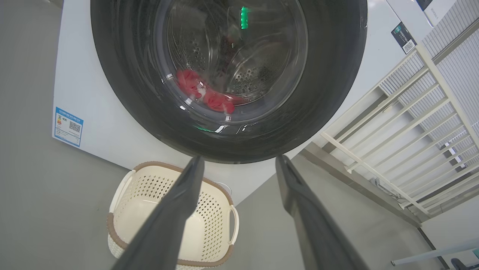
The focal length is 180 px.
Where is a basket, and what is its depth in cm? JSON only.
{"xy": [147, 183], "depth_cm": 52.2}
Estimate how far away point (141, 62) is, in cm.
35.4
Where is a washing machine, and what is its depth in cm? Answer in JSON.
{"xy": [215, 79], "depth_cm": 47.1}
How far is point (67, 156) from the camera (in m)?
0.501
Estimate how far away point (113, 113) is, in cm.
44.0
